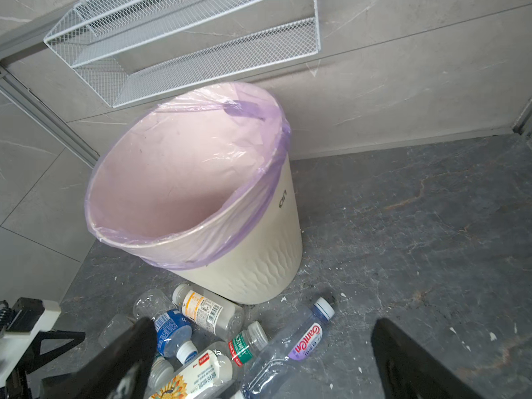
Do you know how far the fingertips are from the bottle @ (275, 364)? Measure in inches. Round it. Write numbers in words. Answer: Twelve inches.
